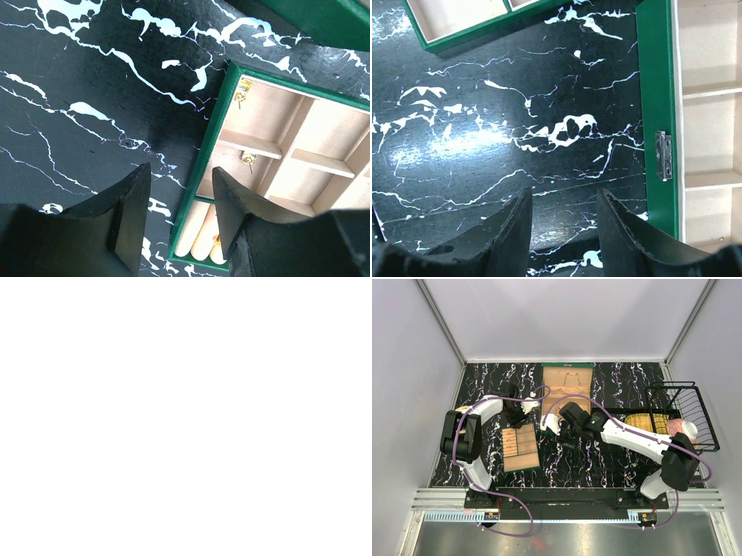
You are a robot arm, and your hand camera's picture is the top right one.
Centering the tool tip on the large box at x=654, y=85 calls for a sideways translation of 69 millimetres right.
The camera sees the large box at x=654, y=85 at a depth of 224 millimetres.
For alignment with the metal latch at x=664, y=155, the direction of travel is right.
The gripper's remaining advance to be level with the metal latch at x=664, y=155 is 54 millimetres.
